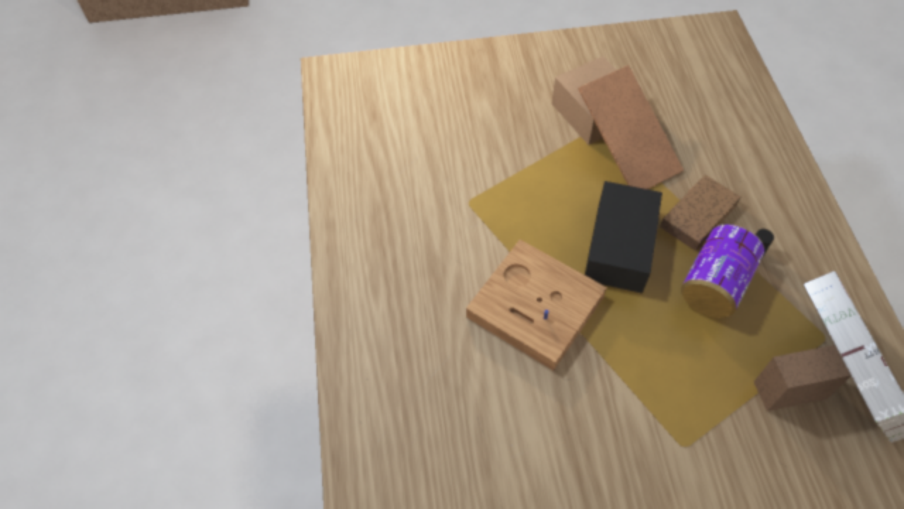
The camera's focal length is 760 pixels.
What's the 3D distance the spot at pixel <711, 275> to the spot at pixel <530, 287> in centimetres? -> approx. 23.3 centimetres
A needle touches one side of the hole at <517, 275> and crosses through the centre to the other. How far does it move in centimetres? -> approx. 3.7 centimetres
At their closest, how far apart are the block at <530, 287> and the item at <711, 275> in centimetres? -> approx. 9.8 centimetres
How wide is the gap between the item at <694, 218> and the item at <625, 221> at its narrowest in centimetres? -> approx. 0.9 centimetres
